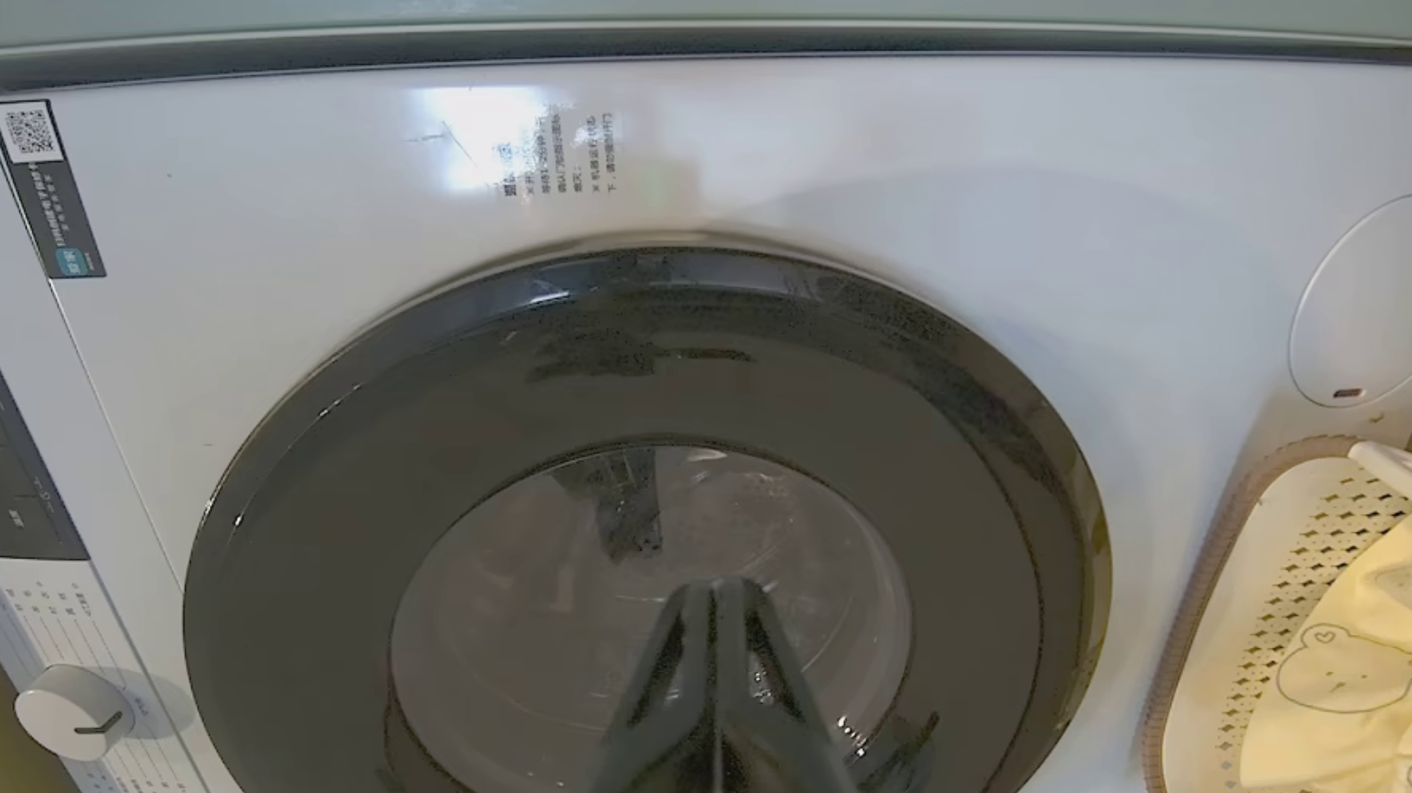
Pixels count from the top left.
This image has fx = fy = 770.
Tell me how far it is between the white dial at <72, 707> and the white washing machine at <355, 365>. No need to be exact.
Answer: 265 millimeters
Give your best guess for how wide the white dial at <72, 707> is. No need to be exact.
Answer: 49 millimeters
Report the depth value at the white dial at <72, 707>. No need to be exact.
Answer: 381 millimeters
